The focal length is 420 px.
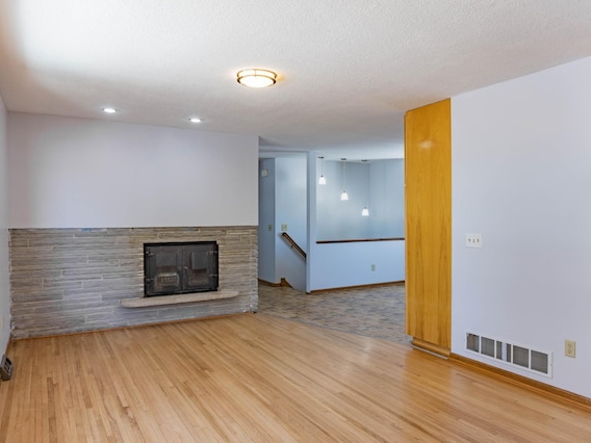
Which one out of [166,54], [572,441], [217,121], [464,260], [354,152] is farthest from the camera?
[354,152]

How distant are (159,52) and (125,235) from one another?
2.80m

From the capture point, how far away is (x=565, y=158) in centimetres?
290

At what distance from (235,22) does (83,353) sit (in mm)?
3381

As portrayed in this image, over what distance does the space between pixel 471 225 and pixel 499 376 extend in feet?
4.12

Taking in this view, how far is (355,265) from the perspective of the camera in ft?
24.8

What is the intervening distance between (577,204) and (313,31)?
2.14 meters

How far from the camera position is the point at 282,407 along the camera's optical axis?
9.33 ft

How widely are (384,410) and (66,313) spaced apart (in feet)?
12.1

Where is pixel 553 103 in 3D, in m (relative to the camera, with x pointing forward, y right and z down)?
(2.96, 1.87, -0.86)

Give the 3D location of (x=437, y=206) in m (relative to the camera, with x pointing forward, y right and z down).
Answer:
(3.91, 1.35, -0.14)

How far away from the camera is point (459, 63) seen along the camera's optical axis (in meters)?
2.92

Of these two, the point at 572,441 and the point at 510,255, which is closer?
the point at 572,441

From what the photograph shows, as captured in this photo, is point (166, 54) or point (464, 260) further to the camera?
point (464, 260)

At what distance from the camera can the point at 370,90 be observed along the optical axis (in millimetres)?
3588

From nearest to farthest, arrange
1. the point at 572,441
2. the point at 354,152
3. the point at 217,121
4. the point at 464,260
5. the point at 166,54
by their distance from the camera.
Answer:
the point at 572,441 → the point at 166,54 → the point at 464,260 → the point at 217,121 → the point at 354,152

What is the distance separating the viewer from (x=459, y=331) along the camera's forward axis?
12.1ft

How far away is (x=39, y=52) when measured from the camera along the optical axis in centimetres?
279

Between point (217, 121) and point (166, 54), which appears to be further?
point (217, 121)

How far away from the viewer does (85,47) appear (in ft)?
8.80

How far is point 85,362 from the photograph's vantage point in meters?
3.77

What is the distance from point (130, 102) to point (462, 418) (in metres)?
3.84

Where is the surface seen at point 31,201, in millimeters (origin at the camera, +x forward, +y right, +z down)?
(4538, -2832, -218)
